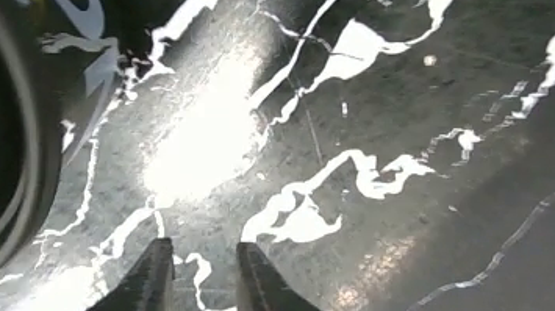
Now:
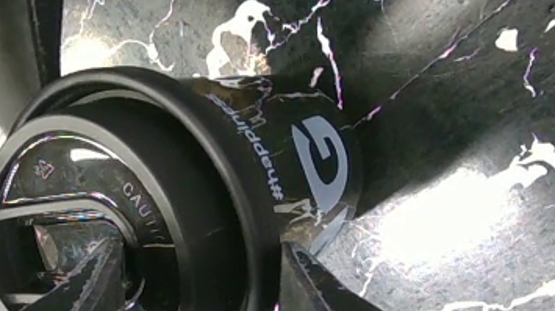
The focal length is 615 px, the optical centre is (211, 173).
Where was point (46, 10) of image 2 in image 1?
moved
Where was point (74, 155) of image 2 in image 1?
out of view
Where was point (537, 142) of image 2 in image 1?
out of view
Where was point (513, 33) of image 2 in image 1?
out of view
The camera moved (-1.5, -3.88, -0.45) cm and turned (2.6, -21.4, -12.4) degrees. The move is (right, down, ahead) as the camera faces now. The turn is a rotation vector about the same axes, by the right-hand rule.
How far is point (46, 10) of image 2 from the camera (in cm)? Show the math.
Match in image 1: it moved, so can't triangulate
Estimated depth ≈ 16.7 cm
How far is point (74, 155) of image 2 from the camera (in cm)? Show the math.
Match in image 1: out of view, so can't triangulate
Estimated depth ≈ 14.4 cm
